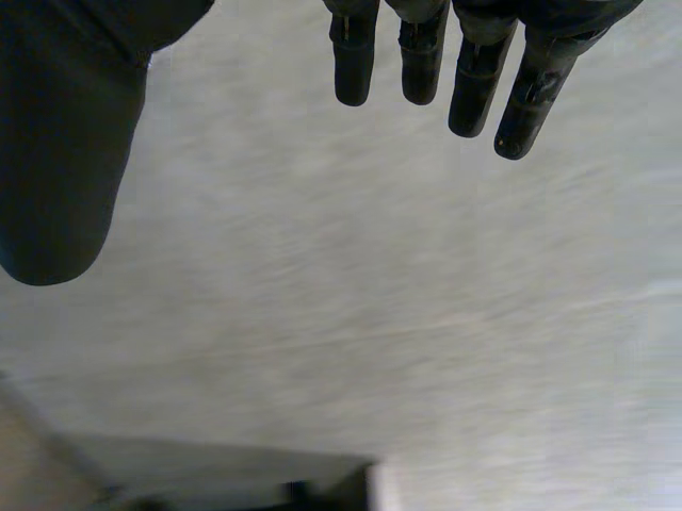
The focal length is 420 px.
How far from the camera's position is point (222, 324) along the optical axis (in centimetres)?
78.7

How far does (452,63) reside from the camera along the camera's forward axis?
0.510 meters

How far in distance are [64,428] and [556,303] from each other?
114.0 centimetres

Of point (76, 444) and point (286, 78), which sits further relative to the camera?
point (76, 444)

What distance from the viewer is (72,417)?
986 mm

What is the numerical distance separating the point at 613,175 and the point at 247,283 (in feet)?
1.931

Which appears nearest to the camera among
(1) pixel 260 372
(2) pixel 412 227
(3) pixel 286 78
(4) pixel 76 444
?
(3) pixel 286 78

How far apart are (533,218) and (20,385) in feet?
3.595

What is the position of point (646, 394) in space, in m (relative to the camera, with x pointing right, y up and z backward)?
(0.656, -0.303, -0.882)

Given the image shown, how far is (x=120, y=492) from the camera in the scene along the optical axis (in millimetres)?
1194

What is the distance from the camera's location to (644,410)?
914mm

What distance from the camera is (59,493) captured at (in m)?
1.013

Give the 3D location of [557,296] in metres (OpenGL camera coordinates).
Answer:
(0.385, -0.078, -0.729)

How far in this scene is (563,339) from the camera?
78.9cm

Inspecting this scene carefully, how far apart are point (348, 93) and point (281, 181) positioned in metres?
0.463

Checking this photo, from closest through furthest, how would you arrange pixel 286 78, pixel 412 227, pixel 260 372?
pixel 286 78 → pixel 412 227 → pixel 260 372

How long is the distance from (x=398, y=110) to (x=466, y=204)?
18.0cm

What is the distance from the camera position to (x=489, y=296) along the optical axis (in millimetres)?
731

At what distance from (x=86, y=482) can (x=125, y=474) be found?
0.092 metres

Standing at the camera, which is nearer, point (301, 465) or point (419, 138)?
point (419, 138)

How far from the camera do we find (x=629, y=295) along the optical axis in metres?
0.724

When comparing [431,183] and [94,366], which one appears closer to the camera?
[431,183]

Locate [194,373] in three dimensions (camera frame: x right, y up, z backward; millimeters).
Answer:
(-298, -253, -872)
